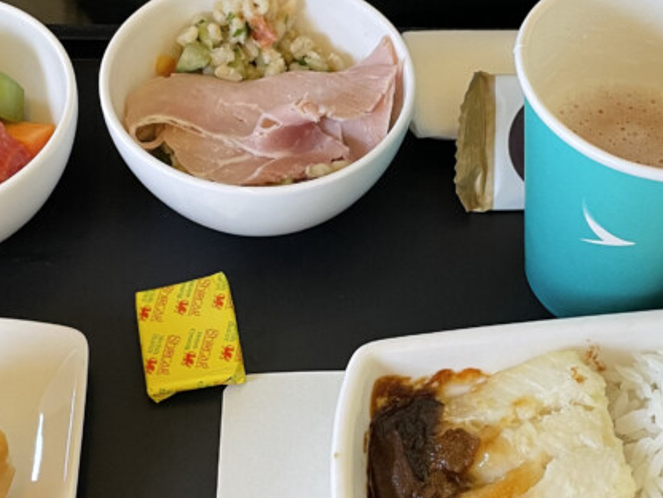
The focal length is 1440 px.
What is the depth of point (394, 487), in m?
0.36
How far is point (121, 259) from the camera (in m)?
0.43
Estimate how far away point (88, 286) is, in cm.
42.3
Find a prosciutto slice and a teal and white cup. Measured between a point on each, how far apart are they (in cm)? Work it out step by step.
Prosciutto slice: at (268, 120), depth ≈ 41.3 cm
Teal and white cup: at (646, 128), depth ≈ 41.0 cm
Difference across the image ≈ 10.8 cm
Depth difference = 41.3 - 41.0 = 0.3 cm
Straight-line distance = √(difference across the image² + depth difference²) = √(10.8² + 0.3²) = 10.8 cm
